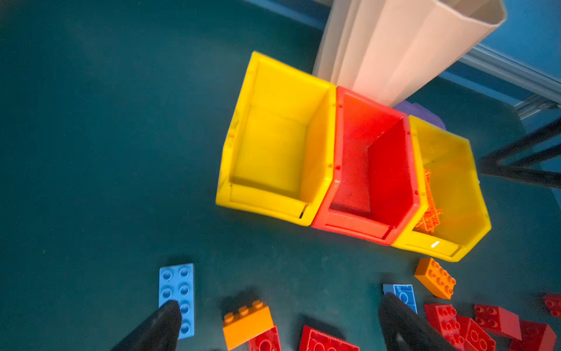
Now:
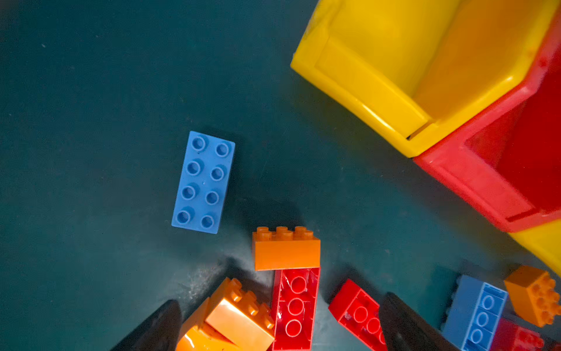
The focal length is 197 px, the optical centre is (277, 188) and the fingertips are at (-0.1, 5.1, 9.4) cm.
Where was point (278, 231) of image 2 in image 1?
[239, 312]
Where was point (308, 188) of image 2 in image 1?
[253, 270]
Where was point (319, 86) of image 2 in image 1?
[236, 208]
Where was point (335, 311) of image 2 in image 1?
out of view
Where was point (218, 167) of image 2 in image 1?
[184, 284]
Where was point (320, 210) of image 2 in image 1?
[267, 282]
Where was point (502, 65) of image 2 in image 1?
[322, 172]
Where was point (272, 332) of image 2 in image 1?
out of view
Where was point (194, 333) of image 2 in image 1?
out of view
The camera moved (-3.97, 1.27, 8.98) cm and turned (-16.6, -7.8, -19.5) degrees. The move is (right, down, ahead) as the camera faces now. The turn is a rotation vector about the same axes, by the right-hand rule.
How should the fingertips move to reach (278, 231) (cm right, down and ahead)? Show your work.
Match in image 1: (239, 312)
Lens distortion: small, but non-square pixels can throw off triangulation
Depth by eye ≈ 15.6 cm
Right of the camera ≈ 0.1 cm
Down from the camera ≈ 3.2 cm
From the fingertips = (right, down, depth) - fingertips = (0.1, 3.2, 15.6) - (-0.1, 5.1, 9.4) = (0.2, -1.9, 6.2) cm
Between the fingers? no
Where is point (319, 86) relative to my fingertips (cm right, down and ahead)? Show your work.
Match in image 1: (236, 208)
Lens distortion: small, but non-square pixels can throw off triangulation
Depth by eye ≈ 14.5 cm
Right of the camera ≈ 3.1 cm
Down from the camera ≈ -7.1 cm
From the fingertips = (right, down, depth) - fingertips = (3.1, -7.1, 14.5) - (-0.1, 5.1, 9.4) = (3.2, -12.2, 5.1) cm
Between the fingers? no
